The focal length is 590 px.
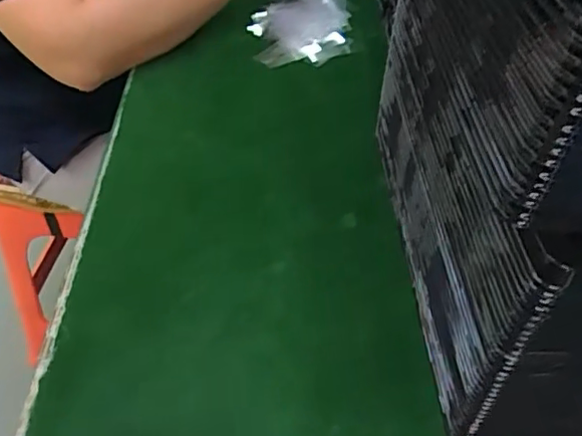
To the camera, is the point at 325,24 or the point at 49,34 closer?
the point at 49,34

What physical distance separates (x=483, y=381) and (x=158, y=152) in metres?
0.321

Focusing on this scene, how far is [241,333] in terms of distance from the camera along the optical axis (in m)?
0.370

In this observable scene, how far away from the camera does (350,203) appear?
45.2 centimetres

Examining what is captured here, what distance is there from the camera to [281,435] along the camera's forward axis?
32.3cm

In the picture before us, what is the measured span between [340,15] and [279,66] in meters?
0.119

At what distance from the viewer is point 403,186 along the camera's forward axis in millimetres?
410

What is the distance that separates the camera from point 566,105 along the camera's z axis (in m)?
0.194

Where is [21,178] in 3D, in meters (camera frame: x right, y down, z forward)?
(-0.378, -0.056, 0.812)

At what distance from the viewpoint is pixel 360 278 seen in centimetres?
39.8

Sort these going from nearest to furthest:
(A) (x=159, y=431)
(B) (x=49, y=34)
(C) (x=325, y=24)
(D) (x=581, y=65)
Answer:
1. (D) (x=581, y=65)
2. (A) (x=159, y=431)
3. (B) (x=49, y=34)
4. (C) (x=325, y=24)

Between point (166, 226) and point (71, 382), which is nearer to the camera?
point (71, 382)

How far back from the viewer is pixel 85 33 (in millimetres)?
567

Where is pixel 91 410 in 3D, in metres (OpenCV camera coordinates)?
(-0.115, 0.111, 0.337)

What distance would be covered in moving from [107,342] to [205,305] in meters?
0.066

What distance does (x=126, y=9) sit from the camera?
57.9cm

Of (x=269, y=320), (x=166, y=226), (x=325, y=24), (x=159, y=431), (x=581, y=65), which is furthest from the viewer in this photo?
(x=325, y=24)

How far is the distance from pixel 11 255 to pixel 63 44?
0.518 meters

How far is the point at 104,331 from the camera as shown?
1.234 ft

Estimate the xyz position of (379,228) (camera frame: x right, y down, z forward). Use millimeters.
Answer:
(63, 8, 429)

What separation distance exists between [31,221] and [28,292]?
0.161 m

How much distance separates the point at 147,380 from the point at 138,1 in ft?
1.284

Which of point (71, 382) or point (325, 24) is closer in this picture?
point (71, 382)
